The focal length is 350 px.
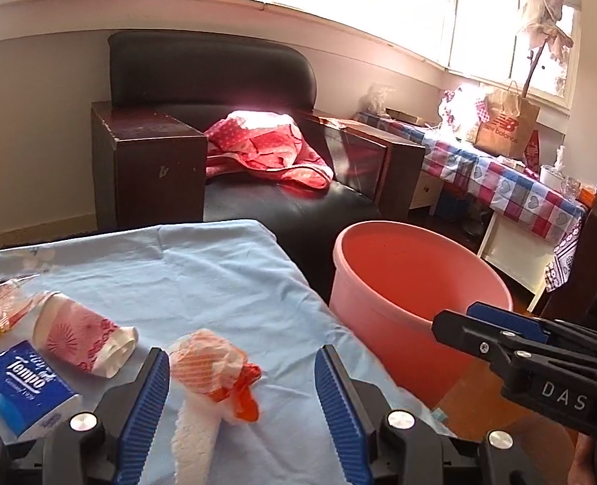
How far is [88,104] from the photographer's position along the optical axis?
1025mm

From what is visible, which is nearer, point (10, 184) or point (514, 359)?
point (514, 359)

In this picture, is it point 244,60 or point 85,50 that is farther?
point 244,60

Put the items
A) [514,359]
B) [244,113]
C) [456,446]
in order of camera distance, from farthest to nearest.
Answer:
[244,113] > [514,359] > [456,446]

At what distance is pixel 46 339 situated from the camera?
0.213 metres

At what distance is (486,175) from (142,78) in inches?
56.24

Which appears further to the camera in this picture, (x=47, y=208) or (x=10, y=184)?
(x=47, y=208)

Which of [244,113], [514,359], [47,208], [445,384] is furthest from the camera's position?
[47,208]

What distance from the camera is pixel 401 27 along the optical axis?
5.989 feet

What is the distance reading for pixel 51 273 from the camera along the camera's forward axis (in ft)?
0.993

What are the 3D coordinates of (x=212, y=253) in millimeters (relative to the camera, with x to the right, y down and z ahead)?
(-98, 13, 394)

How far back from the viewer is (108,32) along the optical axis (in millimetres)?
931

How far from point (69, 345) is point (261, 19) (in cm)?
143.2

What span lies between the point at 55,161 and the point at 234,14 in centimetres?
89.2

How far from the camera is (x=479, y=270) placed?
0.429 m

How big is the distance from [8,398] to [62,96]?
1182 millimetres

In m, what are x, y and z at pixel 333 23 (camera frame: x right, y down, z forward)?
(0.205, -1.037, 1.438)

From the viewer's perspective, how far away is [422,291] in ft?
1.611

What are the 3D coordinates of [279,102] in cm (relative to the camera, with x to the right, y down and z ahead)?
(-5.8, -53.5, 127.0)

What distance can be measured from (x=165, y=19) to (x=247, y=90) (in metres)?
0.419

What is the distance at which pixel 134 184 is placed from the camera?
59.9 centimetres

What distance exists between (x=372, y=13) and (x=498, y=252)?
56.11 inches

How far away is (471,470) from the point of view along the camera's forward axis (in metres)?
0.066
